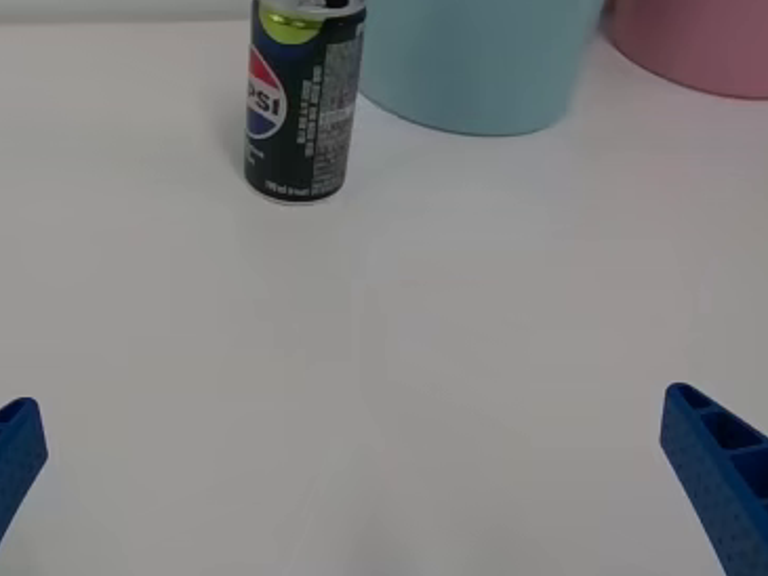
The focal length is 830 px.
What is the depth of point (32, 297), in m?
0.332
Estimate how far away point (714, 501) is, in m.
0.127
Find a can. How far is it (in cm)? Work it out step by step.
Location: (306, 40)
Edge pixels: (249, 80), (355, 91)
Apparent size = sqrt((355 - 249)^2 + (91 - 80)^2) = 107 px
Actual size: about 5.0 cm
Distance from the camera = focal length * actual size / apparent size = 830 * 5.0 / 107 = 38.8 cm
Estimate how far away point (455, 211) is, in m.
0.418
